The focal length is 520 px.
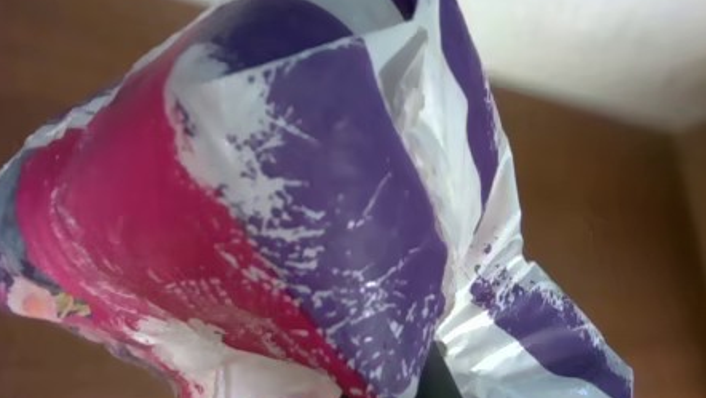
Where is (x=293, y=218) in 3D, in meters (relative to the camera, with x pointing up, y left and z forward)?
(-0.002, 0.008, 0.071)

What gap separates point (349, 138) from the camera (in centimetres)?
7.3

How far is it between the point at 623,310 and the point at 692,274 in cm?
23.1

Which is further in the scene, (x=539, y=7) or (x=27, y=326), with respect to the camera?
(x=539, y=7)

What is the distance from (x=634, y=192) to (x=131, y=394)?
0.84m

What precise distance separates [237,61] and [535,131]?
2.661 ft

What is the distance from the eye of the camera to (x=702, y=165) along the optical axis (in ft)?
3.04

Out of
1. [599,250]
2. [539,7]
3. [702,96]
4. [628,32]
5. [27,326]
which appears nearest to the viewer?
[27,326]

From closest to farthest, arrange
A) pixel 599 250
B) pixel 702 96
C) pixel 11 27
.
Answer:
pixel 11 27
pixel 599 250
pixel 702 96

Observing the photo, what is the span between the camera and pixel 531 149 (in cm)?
79.8

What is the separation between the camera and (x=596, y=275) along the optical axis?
79.3 cm

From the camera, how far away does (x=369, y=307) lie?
74mm

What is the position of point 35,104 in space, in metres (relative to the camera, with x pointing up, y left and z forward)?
(0.088, 0.293, 0.507)

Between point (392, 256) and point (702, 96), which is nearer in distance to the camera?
point (392, 256)

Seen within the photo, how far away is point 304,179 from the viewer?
0.07 metres

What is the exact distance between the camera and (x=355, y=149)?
7.4 centimetres

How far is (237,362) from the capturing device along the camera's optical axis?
10.9 cm

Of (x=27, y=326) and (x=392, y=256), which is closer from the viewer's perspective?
(x=392, y=256)

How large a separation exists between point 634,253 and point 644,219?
3.12 inches

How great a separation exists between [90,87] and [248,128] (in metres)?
0.53

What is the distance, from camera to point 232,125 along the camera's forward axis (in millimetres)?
69

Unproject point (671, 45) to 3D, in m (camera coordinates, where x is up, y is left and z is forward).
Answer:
(0.225, -0.467, 0.704)

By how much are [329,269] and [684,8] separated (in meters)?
0.74
